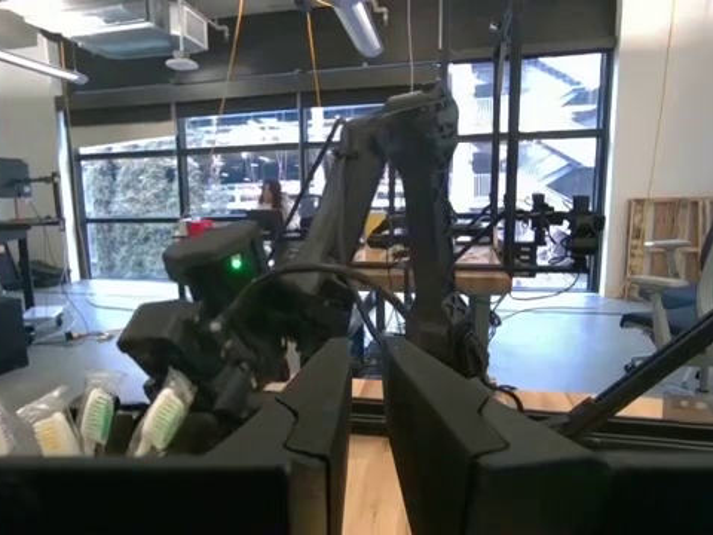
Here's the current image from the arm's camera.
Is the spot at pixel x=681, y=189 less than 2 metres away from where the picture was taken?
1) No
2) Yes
1
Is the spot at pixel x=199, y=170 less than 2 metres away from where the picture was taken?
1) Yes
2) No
2
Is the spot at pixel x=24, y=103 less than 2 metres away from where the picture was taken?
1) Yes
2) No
2
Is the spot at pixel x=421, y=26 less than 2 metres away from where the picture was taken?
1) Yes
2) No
2
